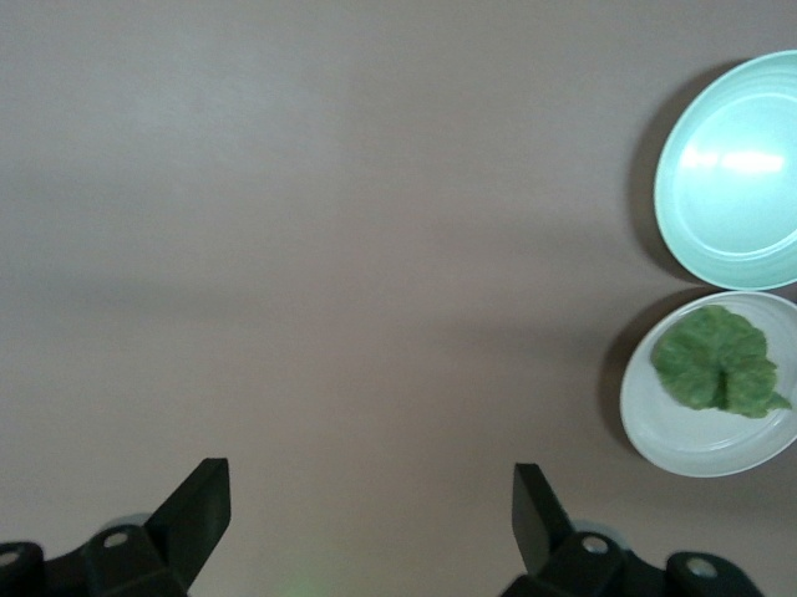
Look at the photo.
the blue plate located at (726, 174) forward offset from the gripper tips along the approach axis	274mm
left or right from the fingertips to the blue plate located at (726, 174)	right
EE vertical move in image to aim at the blue plate located at (726, 174)	up
the green lettuce offset from fingertips along pointing direction	299mm
the green lettuce left/right of gripper	right
